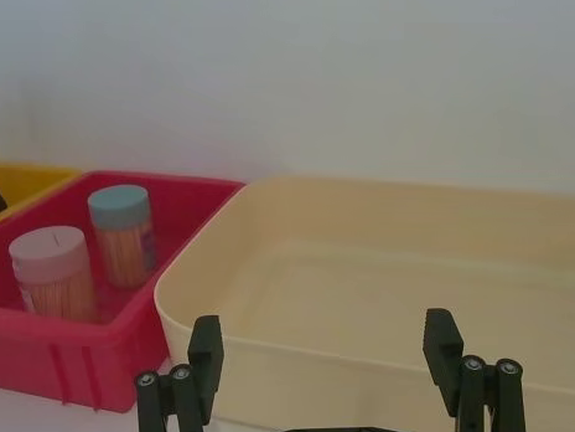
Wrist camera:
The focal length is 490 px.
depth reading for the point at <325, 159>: 482 millimeters
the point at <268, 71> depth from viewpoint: 459 millimeters
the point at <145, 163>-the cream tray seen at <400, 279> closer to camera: the cream tray seen at <400, 279>
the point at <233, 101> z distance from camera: 479 millimeters
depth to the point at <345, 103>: 454 millimeters
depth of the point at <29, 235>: 361 millimeters
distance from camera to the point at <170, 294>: 326 millimeters
